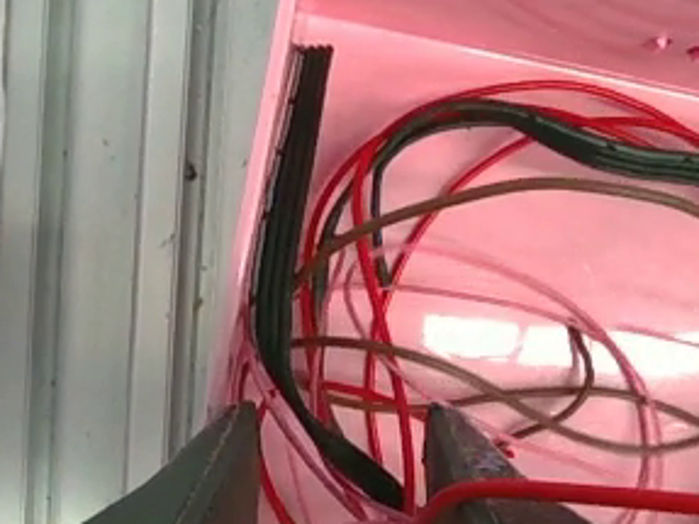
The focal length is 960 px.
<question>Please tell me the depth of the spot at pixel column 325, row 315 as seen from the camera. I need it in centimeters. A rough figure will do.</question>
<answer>About 21 centimeters</answer>
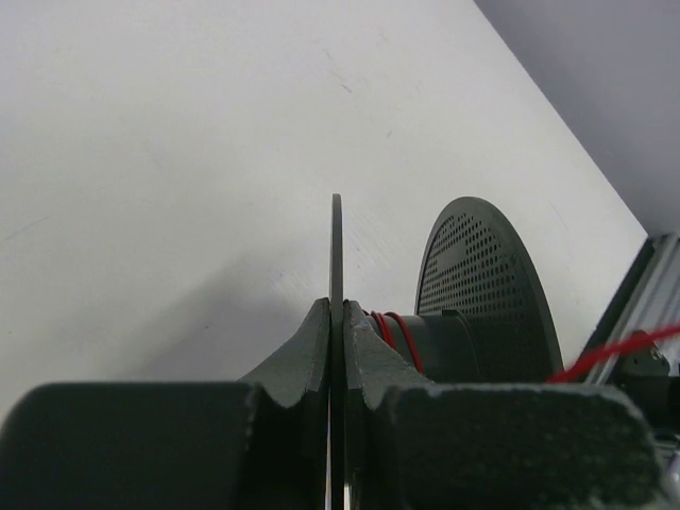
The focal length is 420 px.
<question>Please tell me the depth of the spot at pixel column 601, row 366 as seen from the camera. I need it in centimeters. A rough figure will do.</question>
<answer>About 52 centimeters</answer>
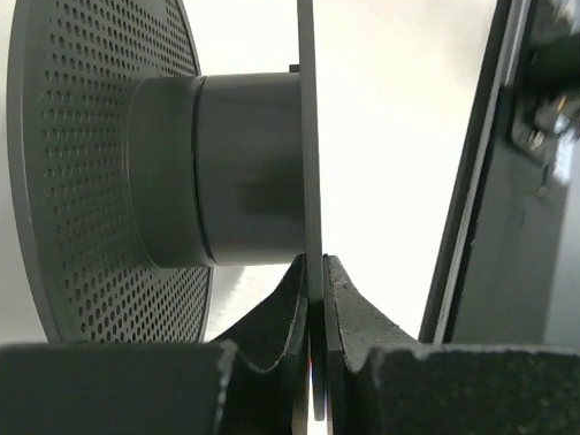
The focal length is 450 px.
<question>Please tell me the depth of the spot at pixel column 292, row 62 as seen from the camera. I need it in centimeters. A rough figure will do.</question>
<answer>About 34 centimeters</answer>
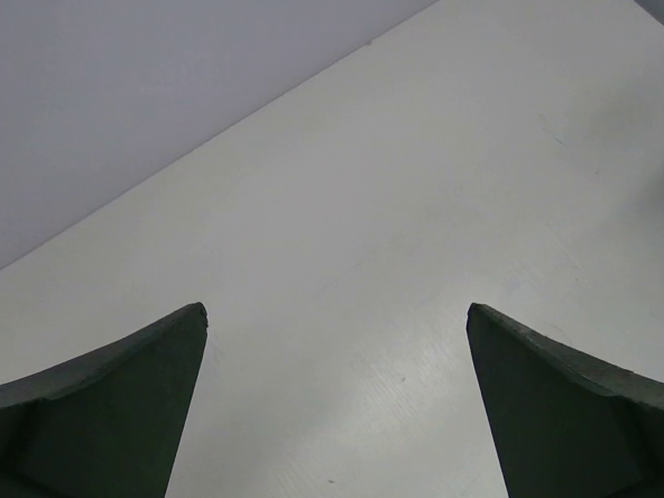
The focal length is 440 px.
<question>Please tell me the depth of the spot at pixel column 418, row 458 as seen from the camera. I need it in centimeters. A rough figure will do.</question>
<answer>About 47 centimeters</answer>
